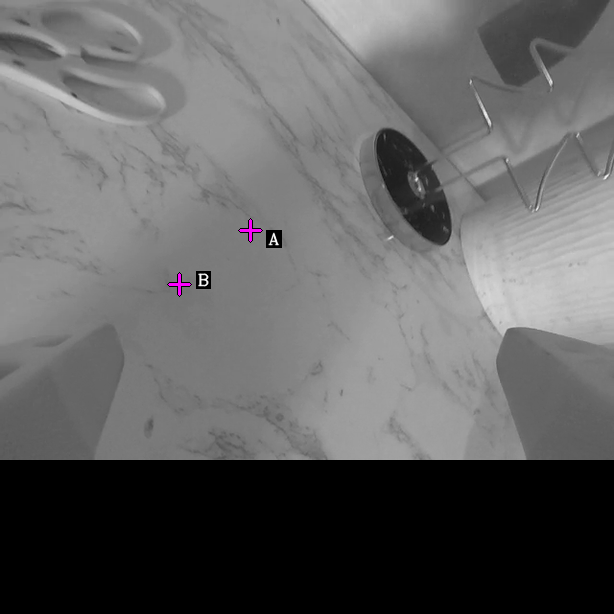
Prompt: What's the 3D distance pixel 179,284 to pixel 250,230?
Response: 6.9 centimeters

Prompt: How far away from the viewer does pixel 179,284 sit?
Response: 21.2 centimeters

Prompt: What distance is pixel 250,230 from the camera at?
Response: 26.4 centimeters

